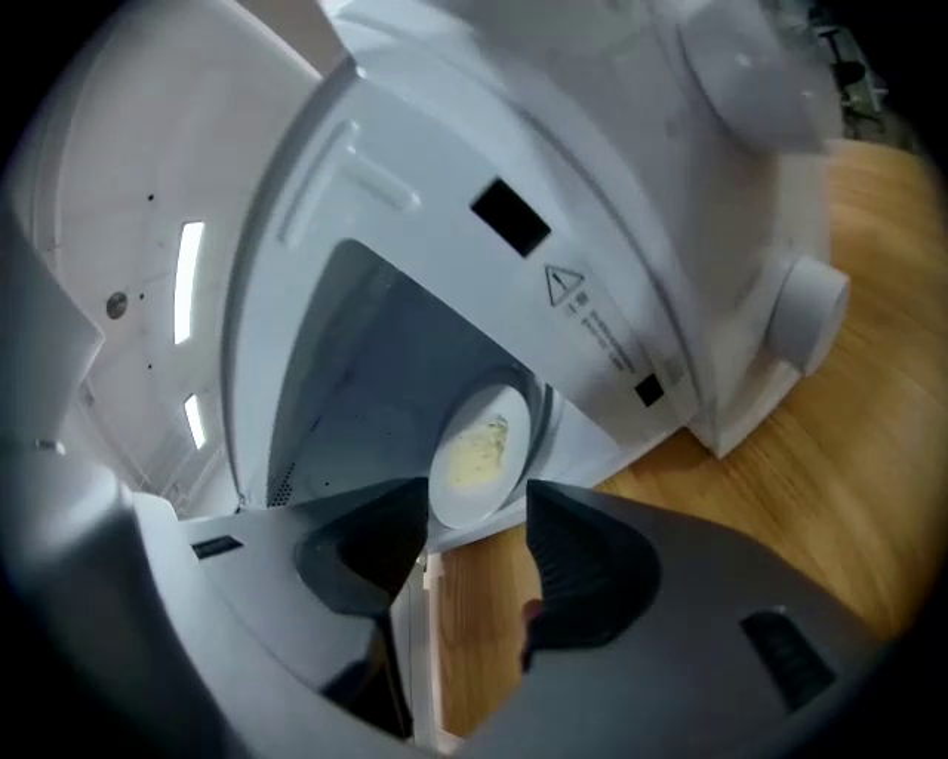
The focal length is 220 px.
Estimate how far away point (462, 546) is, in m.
0.239
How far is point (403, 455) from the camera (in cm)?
32.3
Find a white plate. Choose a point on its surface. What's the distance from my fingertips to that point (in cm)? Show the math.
Where the fingertips would meet: at (461, 481), depth ≈ 10.7 cm
White plate: at (462, 475), depth ≈ 22.8 cm
Forward = object depth − fingertip depth = 22.8 − 10.7 = 12.1 cm
Right of the fingertips ≈ -0.6 cm
Down from the fingertips ≈ 5.2 cm
Straight-line distance = √(forward² + right² + down²) = √(12.1² + (-0.6)² + 5.2²) = 13.2 cm
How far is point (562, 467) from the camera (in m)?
0.158
